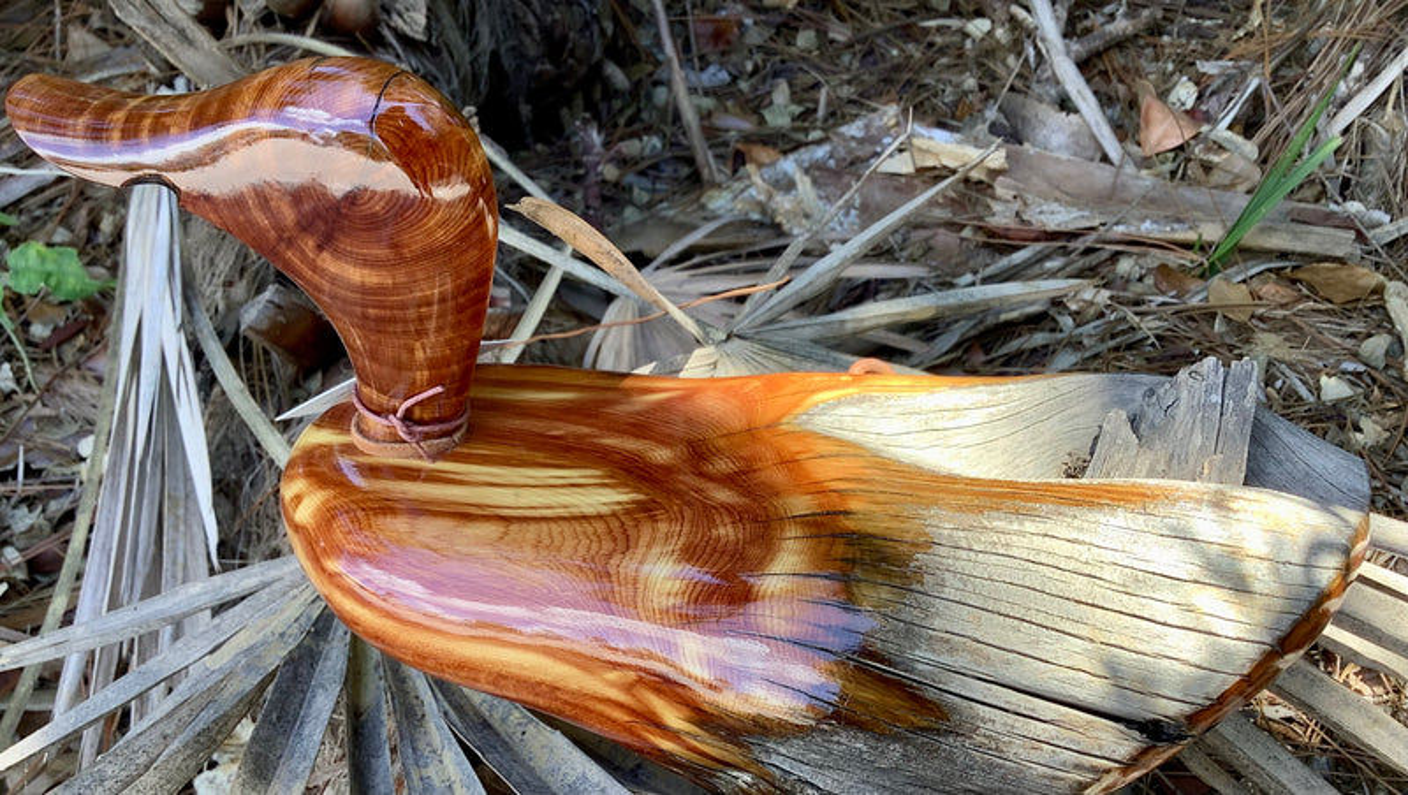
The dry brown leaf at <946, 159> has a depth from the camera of 104.4 cm.
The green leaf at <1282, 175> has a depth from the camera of 86.8 cm.
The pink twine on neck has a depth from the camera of 64.0 cm.
